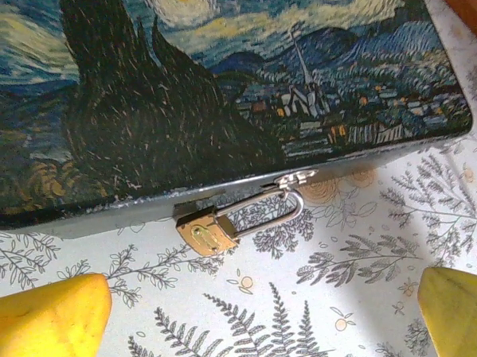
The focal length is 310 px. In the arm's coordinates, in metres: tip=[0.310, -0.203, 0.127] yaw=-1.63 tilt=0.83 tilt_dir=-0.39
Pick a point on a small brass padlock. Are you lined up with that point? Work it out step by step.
Small brass padlock: at (209, 232)
Going straight down, the gripper lands at: (204, 280)
Error right in the image ≈ -0.003 m
Error up in the image ≈ 0.027 m
Image right, in the arm's axes = (cos(yaw), sin(yaw)) = (cos(-1.63), sin(-1.63)) = (-0.059, -0.998)
Image up, in the arm's axes = (-sin(yaw), cos(yaw)) = (0.998, -0.059)
Move = error right × image right + error up × image up = -0.003 × (-0.059, -0.998) + 0.027 × (0.998, -0.059) = (0.027, 0.001) m
Goal = tip + move = (0.310, -0.203) + (0.027, 0.001) = (0.337, -0.202) m
Distance to move = √(0.027² + 0.001²) = 0.027 m
Lined up (within 0.02 m)? 0.027 ≥ 0.02, so no
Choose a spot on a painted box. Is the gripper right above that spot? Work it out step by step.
Painted box: at (156, 95)
Going straight down, the gripper lands at: (204, 280)
Error right in the image ≈ -0.036 m
Error up in the image ≈ 0.073 m
Image right, in the arm's axes = (cos(yaw), sin(yaw)) = (cos(-1.63), sin(-1.63)) = (-0.059, -0.998)
Image up, in the arm's axes = (-sin(yaw), cos(yaw)) = (0.998, -0.059)
Move = error right × image right + error up × image up = -0.036 × (-0.059, -0.998) + 0.073 × (0.998, -0.059) = (0.075, 0.032) m
Goal = tip + move = (0.310, -0.203) + (0.075, 0.032) = (0.385, -0.171) m
Distance to move = √(0.075² + 0.032²) = 0.082 m
Lined up (within 0.02 m)? 0.082 ≥ 0.02, so no
